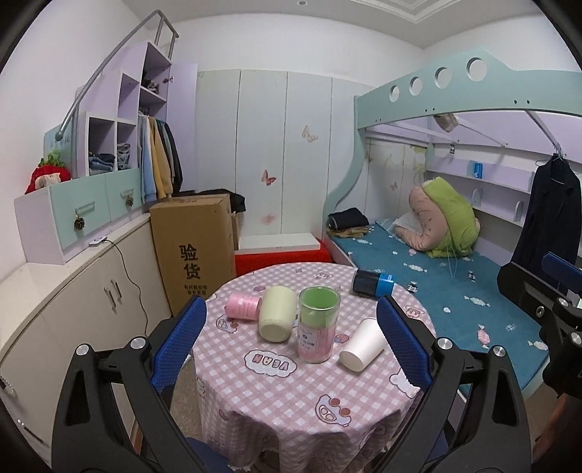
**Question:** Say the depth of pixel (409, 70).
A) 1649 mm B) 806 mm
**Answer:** A

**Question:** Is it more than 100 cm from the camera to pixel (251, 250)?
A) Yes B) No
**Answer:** A

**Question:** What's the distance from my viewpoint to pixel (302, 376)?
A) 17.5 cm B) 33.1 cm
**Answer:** B

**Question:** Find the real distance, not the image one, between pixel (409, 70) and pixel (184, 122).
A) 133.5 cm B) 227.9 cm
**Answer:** B

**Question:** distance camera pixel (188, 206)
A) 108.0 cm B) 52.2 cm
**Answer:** A

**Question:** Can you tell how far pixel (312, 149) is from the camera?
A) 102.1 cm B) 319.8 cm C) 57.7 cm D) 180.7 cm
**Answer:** D

